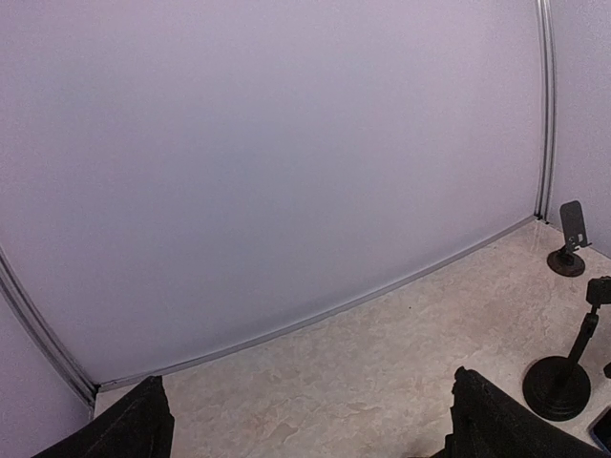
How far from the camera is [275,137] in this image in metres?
0.491

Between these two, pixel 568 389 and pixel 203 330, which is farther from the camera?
pixel 203 330

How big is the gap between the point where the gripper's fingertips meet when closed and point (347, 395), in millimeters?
418

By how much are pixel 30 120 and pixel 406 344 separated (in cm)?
67.7

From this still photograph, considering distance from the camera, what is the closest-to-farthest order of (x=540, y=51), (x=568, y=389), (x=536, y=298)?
(x=568, y=389) → (x=536, y=298) → (x=540, y=51)

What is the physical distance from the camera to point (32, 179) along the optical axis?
379 mm

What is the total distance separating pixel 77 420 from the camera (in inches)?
18.17

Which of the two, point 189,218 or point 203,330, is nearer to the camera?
point 189,218

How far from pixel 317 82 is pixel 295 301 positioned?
0.389 meters

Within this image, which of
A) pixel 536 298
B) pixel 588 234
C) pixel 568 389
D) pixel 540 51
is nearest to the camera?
pixel 568 389

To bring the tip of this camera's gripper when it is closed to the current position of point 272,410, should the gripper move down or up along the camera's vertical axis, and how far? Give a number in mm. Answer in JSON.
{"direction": "down", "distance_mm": 221}

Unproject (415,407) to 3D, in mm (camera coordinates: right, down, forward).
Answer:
(154, 252, 414)

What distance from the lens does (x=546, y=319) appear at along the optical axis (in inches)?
18.94

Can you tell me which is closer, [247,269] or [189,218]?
[189,218]

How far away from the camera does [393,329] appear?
0.558 meters

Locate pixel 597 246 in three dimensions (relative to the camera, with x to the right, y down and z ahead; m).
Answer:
(0.748, 0.044, 0.641)

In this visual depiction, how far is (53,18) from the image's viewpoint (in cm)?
30.4

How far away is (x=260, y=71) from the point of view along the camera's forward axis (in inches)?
17.43

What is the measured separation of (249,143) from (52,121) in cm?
29.9

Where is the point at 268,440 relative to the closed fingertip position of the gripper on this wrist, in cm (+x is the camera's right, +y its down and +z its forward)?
(-5.4, 24.6, 31.5)

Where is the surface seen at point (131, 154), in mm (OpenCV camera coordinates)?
(-248, -107, 426)

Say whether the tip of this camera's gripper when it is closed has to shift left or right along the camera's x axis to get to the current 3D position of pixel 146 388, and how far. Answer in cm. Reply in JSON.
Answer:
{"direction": "left", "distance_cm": 4.7}

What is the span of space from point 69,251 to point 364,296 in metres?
0.552

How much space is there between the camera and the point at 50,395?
1.363 ft

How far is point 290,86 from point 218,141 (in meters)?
0.134

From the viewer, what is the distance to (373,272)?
663 millimetres

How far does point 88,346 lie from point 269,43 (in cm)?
60.4
